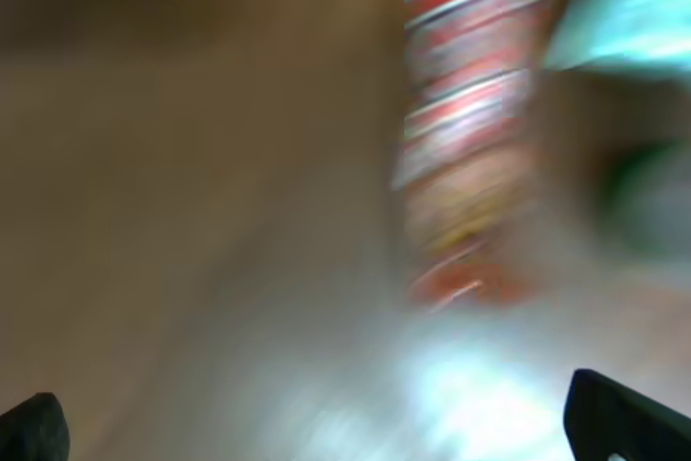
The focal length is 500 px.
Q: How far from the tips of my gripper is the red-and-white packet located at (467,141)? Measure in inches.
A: Something like 7.5 in.
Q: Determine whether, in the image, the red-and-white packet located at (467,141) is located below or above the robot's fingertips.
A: The red-and-white packet located at (467,141) appears above the robot's fingertips in the image.
